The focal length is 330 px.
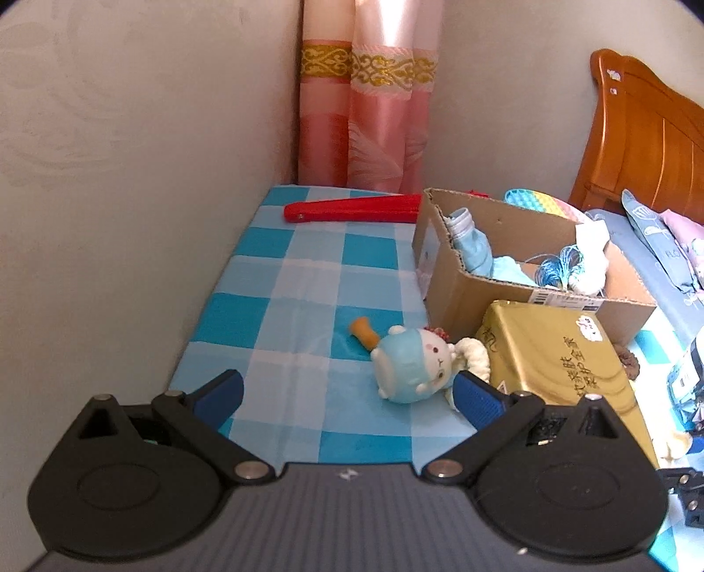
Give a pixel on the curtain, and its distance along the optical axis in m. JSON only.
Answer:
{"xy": [365, 110], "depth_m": 0.436}

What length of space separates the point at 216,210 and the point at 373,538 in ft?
0.911

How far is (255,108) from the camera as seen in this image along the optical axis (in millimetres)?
315

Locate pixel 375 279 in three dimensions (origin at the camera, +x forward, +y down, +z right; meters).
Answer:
(0.302, -0.016, 0.026)

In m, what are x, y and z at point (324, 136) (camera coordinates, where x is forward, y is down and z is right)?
(0.520, -0.278, -0.040)

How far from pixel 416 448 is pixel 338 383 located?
0.223 ft

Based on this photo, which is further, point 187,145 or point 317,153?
point 317,153

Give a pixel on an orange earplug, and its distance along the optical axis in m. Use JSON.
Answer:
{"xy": [363, 330], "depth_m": 0.238}

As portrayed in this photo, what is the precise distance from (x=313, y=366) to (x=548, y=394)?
0.502 ft

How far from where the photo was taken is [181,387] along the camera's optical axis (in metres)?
0.200

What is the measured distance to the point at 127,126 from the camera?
122 millimetres

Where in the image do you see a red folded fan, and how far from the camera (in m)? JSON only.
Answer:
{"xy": [352, 210], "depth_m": 0.375}

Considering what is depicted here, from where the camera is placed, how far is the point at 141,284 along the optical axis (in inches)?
6.45

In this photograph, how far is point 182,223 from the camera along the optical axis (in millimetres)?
207

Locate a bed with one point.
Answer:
[660,247]

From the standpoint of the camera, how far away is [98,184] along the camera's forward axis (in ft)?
0.369

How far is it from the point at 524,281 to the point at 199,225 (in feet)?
0.870

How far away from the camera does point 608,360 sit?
0.524ft

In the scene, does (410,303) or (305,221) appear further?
(305,221)

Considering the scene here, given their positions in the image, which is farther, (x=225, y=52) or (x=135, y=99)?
(x=225, y=52)

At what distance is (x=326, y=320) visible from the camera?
25.9 centimetres
